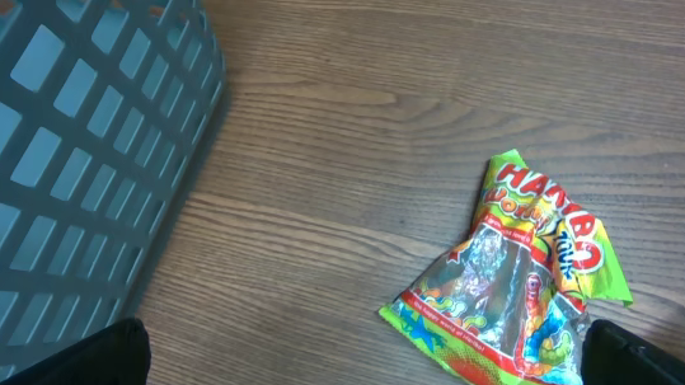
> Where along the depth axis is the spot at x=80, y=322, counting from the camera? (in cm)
Looks like 25.0 cm.
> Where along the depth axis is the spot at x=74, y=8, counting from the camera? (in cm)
Looks like 18.8 cm.
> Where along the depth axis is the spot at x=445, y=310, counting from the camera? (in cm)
Looks like 27.0 cm.
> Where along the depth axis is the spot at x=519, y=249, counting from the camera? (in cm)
Looks like 26.8 cm.
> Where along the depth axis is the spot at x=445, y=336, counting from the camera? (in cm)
Looks like 26.7 cm.
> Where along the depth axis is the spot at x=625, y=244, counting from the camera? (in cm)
Looks like 29.5 cm.
